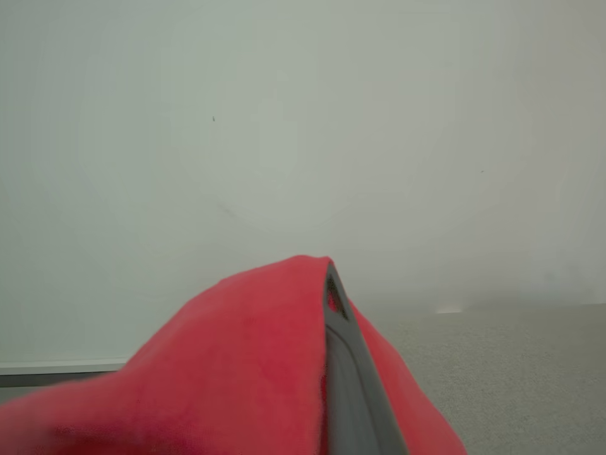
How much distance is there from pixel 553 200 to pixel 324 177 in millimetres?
520

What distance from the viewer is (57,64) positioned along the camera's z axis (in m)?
0.465

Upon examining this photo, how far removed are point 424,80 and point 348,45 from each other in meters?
0.143

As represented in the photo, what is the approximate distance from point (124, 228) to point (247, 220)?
219mm

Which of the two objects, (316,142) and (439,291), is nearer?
(316,142)

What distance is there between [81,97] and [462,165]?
0.659 metres

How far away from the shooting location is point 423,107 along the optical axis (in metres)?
0.549

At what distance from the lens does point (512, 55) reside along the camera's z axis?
0.530 m

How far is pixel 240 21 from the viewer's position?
0.475 meters

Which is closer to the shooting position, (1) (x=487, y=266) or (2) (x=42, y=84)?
(2) (x=42, y=84)

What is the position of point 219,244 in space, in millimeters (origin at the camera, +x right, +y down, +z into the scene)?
(-161, 33, 599)

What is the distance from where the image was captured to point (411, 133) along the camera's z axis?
56.3 centimetres

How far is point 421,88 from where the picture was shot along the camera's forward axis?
0.536 meters

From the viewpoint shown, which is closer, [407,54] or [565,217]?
[407,54]

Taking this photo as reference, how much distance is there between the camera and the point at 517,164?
607mm

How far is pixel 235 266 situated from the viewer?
61.8cm

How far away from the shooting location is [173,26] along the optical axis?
0.468 metres

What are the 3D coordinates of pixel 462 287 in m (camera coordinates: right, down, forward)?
(0.378, 0.141, 0.708)

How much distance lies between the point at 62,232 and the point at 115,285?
12.9 cm

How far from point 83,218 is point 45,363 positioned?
0.363 metres

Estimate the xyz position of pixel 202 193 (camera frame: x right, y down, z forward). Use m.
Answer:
(-0.178, -0.059, 0.560)
